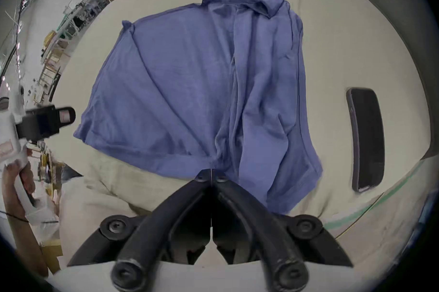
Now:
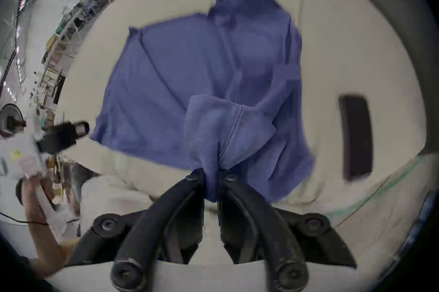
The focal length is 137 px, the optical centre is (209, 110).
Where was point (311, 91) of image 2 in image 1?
[317, 84]
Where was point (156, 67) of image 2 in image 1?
[144, 59]
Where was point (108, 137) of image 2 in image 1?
[91, 136]
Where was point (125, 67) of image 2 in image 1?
[115, 61]
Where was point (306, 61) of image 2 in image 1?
[310, 53]
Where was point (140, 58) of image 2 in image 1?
[129, 51]
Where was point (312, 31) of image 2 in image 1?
[315, 23]
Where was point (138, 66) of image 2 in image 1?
[127, 59]
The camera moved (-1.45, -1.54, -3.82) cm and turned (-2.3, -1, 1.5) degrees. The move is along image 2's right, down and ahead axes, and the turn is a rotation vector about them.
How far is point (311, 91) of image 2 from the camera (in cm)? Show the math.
In image 1: (317, 84)
Lens distortion: too large to triangulate
Depth ≈ 19.7 cm
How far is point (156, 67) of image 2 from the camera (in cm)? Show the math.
In image 1: (144, 59)
Lens distortion: too large to triangulate
Depth ≈ 30.3 cm
